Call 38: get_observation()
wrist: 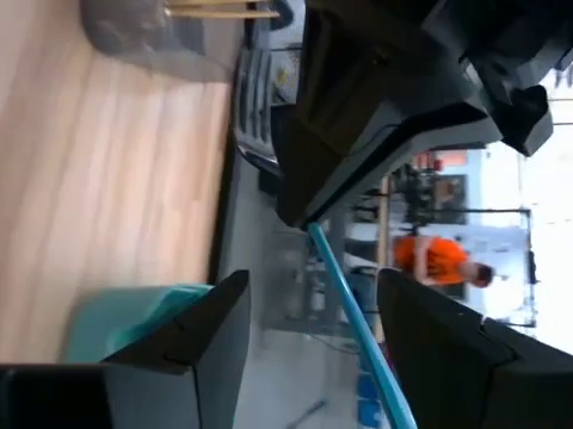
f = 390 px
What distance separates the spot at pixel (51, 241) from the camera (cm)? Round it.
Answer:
27
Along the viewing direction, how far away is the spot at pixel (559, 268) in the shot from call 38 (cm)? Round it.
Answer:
348
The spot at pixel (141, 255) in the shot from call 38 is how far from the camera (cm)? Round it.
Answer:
36
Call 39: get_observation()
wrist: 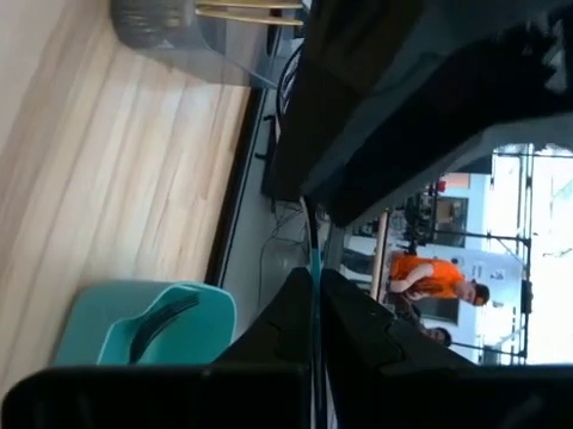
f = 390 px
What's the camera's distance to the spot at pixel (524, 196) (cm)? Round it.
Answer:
358
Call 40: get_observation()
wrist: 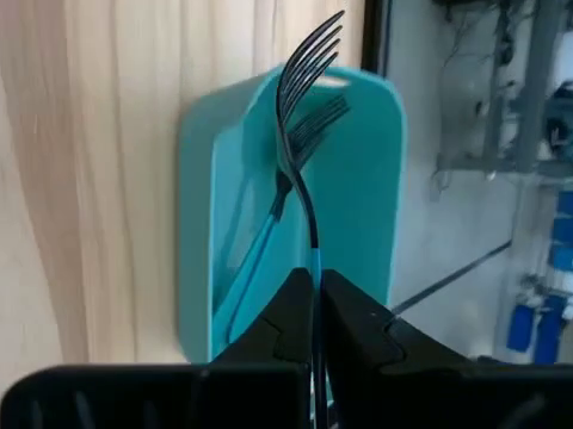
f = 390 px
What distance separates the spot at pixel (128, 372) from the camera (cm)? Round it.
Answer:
3
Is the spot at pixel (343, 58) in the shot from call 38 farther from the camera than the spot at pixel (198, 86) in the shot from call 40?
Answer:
No
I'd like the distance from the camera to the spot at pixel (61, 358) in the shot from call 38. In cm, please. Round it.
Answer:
28
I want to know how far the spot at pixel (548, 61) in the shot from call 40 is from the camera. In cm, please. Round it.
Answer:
205
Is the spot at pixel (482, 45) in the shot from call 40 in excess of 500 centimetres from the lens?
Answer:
No
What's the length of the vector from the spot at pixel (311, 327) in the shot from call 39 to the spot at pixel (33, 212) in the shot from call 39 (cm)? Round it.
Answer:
25
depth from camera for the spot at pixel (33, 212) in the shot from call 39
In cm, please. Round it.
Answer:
25
